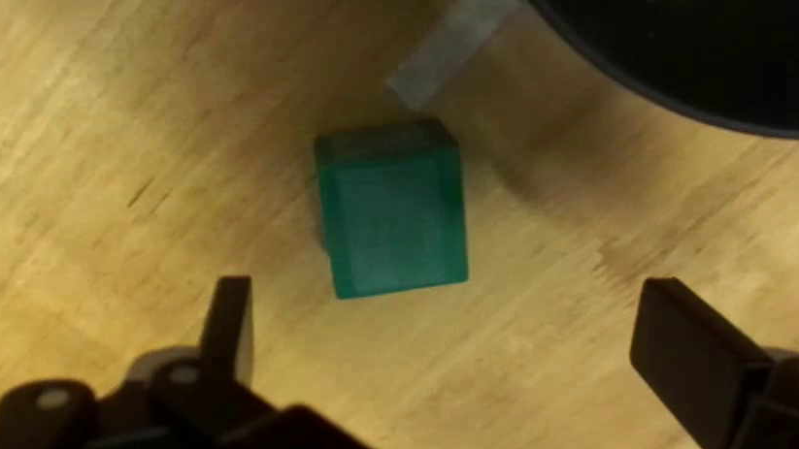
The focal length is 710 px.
| the green block at (396, 226) width across | 3.7 cm. |
| the green block at (396, 226) camera depth | 18.7 cm. |
